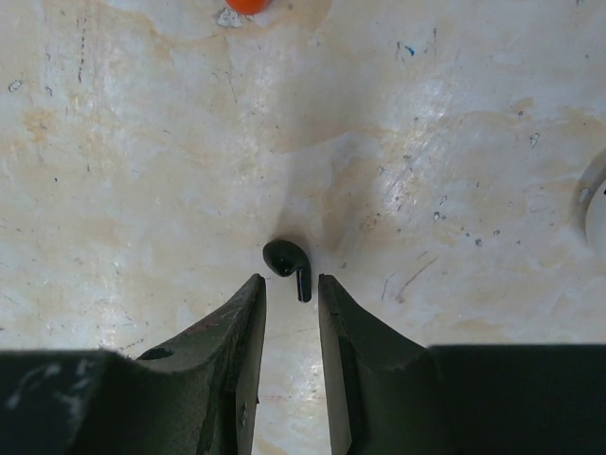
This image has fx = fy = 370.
closer to camera: pixel column 206, row 435 or pixel column 111, row 240?
Pixel column 206, row 435
Does pixel column 238, row 328 or pixel column 281, row 26 sit farther from the camera?
Pixel column 281, row 26
What distance separates pixel column 212, row 209 from the camera? A rough figure will do.
Approximately 6 inches
Compute the norm of the vector from pixel column 111, row 240 to pixel column 283, row 196. A rough figure will do.
Approximately 3 inches
How far away from the viewer does pixel column 560, row 56 sit? A rough figure will do.
Approximately 5 inches
please estimate depth for pixel column 283, row 196
A rough figure will do.
Approximately 6 inches
